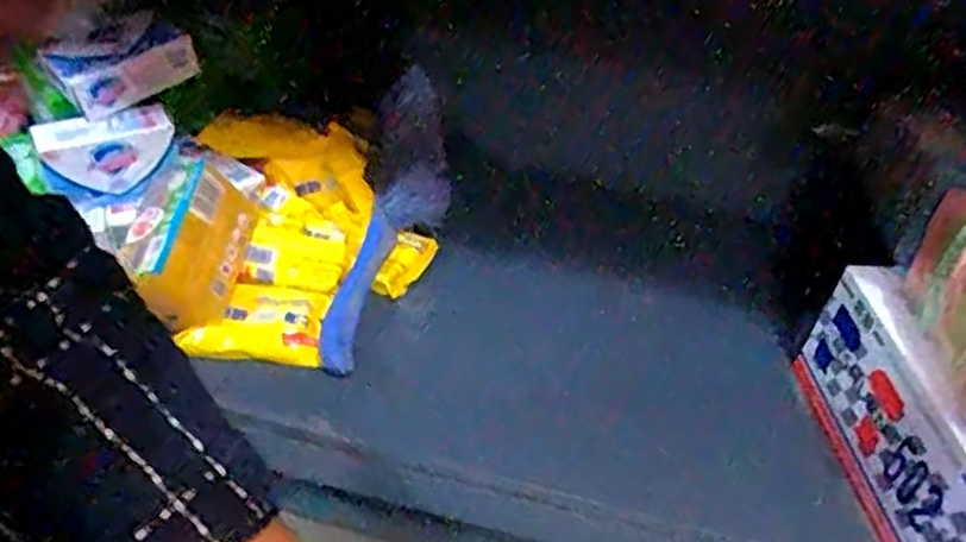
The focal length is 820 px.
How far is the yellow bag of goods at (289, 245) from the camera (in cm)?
66.8
